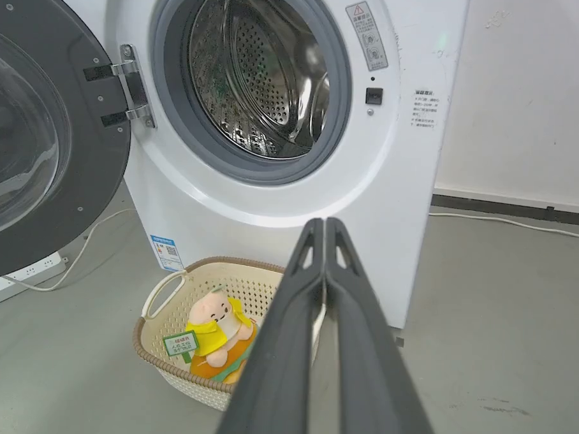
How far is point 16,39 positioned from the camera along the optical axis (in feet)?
1.382

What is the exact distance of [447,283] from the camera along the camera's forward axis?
2.472 feet

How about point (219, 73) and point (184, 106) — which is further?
point (219, 73)

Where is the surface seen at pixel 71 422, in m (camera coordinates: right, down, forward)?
(-0.386, 0.364, 0.573)

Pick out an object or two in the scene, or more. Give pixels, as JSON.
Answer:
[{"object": "power strip", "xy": [6, 282]}]

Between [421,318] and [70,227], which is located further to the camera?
[421,318]

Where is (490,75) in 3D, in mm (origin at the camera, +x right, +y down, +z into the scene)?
(521, -370, 756)

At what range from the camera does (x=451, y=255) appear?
2.728ft

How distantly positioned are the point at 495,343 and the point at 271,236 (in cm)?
51.4

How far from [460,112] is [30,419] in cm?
118.0

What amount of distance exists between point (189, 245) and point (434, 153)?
556mm

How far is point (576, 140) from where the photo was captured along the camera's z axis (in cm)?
75.4

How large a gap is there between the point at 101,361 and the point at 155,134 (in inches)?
18.72

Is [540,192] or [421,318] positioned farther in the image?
[540,192]

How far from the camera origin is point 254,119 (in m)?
0.843

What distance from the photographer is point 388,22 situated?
35.6 centimetres

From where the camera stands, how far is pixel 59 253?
984mm

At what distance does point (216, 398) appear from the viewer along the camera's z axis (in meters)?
0.498
